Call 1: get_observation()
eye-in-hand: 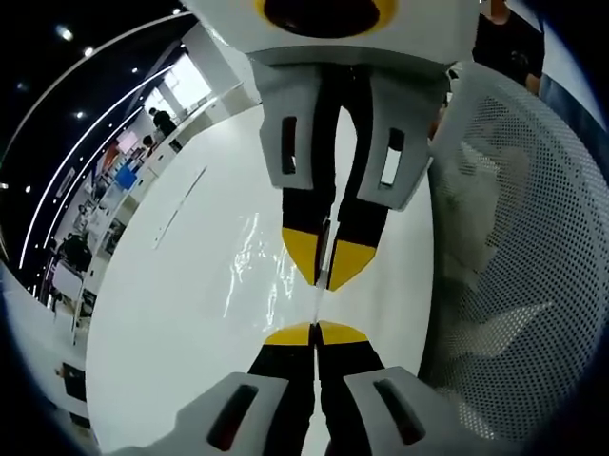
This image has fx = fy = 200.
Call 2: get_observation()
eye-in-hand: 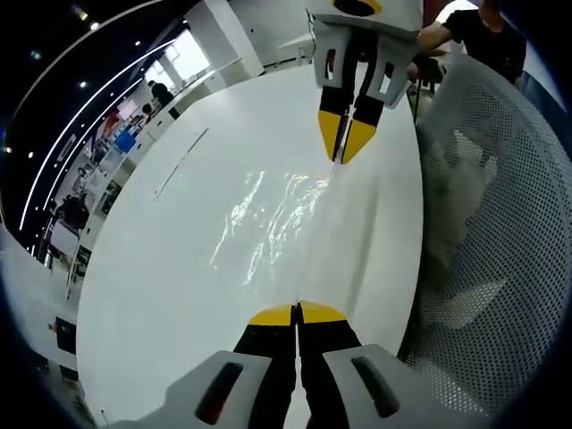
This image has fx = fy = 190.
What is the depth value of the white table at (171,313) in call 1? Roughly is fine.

about 11 inches

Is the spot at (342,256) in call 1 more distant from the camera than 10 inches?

no

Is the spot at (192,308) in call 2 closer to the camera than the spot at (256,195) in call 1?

yes

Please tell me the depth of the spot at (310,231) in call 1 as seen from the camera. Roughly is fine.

about 5 inches

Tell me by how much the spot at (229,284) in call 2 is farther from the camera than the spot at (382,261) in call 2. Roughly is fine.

about 2 inches

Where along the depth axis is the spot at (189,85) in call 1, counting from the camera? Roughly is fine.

about 131 inches

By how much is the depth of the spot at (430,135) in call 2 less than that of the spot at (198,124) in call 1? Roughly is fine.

82 inches

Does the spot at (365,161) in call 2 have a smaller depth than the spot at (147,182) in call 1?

yes

